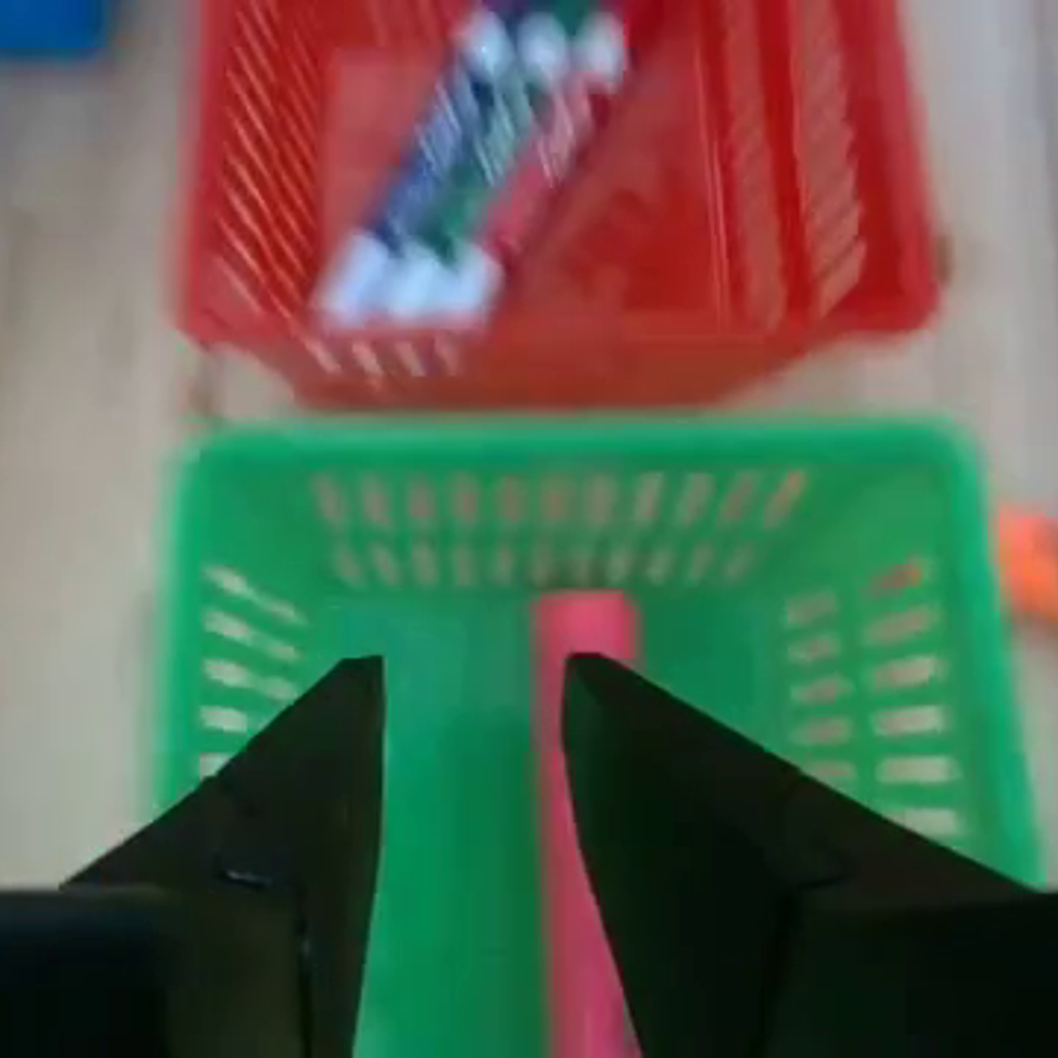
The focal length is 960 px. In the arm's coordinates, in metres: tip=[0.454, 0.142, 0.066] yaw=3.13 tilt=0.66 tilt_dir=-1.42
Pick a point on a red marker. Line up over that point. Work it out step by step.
Red marker: pixel (586, 627)
Spot straight below the gripper: (499, 754)
Offset right in the image ≈ 0.016 m
Offset up in the image ≈ 0.021 m
Image right, in the arm's axes = (cos(yaw), sin(yaw)) = (cos(3.13), sin(3.13)) = (-1.000, 0.012)
Image up, in the arm's axes = (-sin(yaw), cos(yaw)) = (-0.012, -1.000)
Move = offset right × image right + offset up × image up = 0.016 × (-1.000, 0.012) + 0.021 × (-0.012, -1.000) = (-0.016, -0.021) m
Goal = tip + move = (0.454, 0.142) + (-0.016, -0.021) = (0.438, 0.121) m
Length of the move = √((-0.016)² + (-0.021)²) = 0.026 m
Lined up to begin with (within 0.02 m)? 0.026 ≥ 0.02, so no
